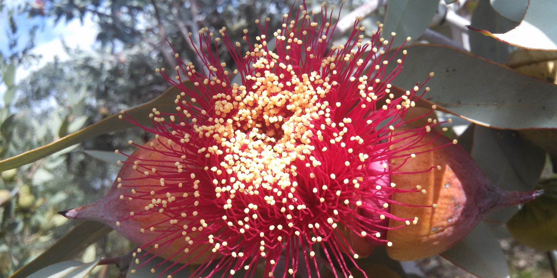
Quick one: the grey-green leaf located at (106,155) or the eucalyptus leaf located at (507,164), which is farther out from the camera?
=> Between the grey-green leaf located at (106,155) and the eucalyptus leaf located at (507,164), the one that lies farther from the camera is the grey-green leaf.
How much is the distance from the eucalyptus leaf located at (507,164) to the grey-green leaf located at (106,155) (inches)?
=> Measured in 3D, the distance from the eucalyptus leaf located at (507,164) to the grey-green leaf located at (106,155) is 4.1 inches.
